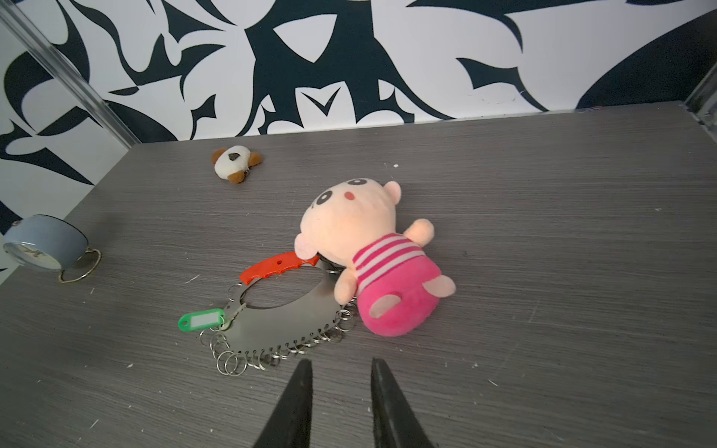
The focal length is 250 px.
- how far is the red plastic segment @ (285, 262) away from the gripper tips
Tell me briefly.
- approx 272 millimeters
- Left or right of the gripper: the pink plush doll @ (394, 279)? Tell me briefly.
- right
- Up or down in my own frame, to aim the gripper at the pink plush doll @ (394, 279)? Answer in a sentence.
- To aim directly at the pink plush doll @ (394, 279), the end effector must shift, in its own frame, down.
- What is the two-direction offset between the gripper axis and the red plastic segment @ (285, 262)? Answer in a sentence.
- Move the gripper 78 millimeters left and 113 millimeters down.
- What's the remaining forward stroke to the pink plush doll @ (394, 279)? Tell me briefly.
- Around 127 millimeters to go.
